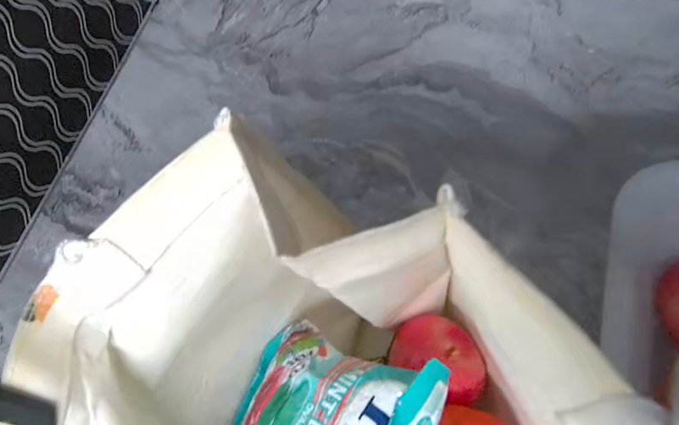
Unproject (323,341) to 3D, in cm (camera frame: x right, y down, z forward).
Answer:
(-1.3, 6.9, 34.4)

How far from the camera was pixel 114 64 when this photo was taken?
2.641 feet

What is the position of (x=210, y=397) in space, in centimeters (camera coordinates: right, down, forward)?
(-7.7, 9.9, 33.5)

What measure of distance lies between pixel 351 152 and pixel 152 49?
343mm

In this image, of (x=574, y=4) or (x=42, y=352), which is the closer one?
(x=42, y=352)

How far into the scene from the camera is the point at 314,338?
347 millimetres

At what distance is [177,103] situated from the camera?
26.26 inches

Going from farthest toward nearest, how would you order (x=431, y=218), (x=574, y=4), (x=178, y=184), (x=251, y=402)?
(x=574, y=4)
(x=251, y=402)
(x=178, y=184)
(x=431, y=218)

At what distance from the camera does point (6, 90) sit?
0.650 metres

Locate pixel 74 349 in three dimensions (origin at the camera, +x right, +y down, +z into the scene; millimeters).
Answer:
(-133, 63, 276)

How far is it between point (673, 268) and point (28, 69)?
69.9 centimetres

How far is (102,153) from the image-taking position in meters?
0.670

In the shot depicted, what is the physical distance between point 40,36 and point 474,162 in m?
0.556

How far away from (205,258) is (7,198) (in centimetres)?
53.9

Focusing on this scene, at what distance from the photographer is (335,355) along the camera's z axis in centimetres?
33.4

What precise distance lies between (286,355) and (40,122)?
548 mm

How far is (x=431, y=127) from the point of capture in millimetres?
553

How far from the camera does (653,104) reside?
1.651ft

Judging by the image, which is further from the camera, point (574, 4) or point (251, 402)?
point (574, 4)

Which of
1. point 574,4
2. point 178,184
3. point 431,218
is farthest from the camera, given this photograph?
point 574,4

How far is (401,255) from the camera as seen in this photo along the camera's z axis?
0.241 m

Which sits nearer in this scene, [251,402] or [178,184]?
[178,184]

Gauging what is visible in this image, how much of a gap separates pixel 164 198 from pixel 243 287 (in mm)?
71
